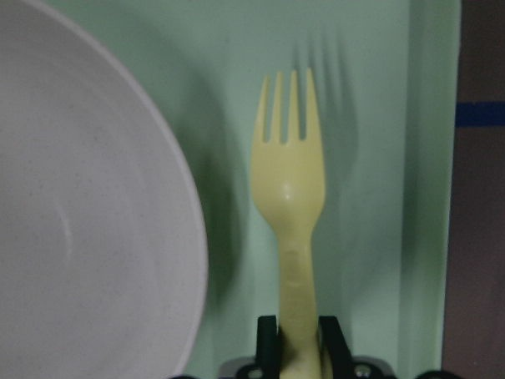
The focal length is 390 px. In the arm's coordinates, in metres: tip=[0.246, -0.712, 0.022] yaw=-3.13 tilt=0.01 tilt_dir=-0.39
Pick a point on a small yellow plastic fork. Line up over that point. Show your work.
Small yellow plastic fork: pixel (290, 192)
Going straight down, the gripper lands at: (297, 341)
Offset right in the picture ≈ -0.002 m
Offset up in the picture ≈ 0.062 m
Picture right, in the arm's axes = (cos(yaw), sin(yaw)) = (cos(-3.13), sin(-3.13)) = (-1.000, -0.012)
Picture up, in the arm's axes = (-sin(yaw), cos(yaw)) = (0.012, -1.000)
Move = offset right · picture right + offset up · picture up = -0.002 · (-1.000, -0.012) + 0.062 · (0.012, -1.000) = (0.003, -0.062) m
Goal = tip + move = (0.246, -0.712) + (0.003, -0.062) = (0.249, -0.774) m
Distance to move = √(0.003² + (-0.062)²) = 0.062 m
Lined up before moving (within 0.02 m)? 0.062 ≥ 0.02, so no
